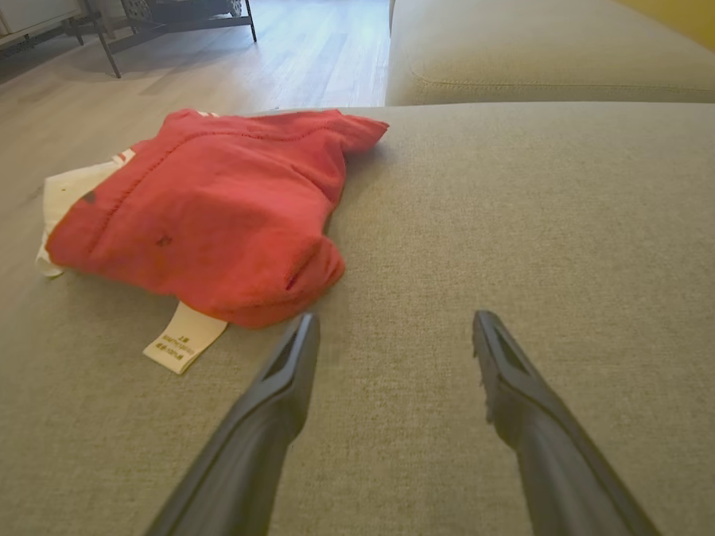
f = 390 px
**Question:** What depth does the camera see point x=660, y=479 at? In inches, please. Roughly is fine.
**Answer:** ~5 inches.

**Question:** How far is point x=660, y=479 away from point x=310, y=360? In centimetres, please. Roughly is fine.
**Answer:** ~14 centimetres.

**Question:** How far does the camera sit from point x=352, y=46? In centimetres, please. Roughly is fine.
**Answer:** ~198 centimetres.

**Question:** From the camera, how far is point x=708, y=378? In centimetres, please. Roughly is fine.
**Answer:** ~14 centimetres.

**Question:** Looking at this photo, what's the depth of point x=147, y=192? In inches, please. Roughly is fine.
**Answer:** ~7 inches.

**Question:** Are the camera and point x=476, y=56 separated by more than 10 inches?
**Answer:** Yes.

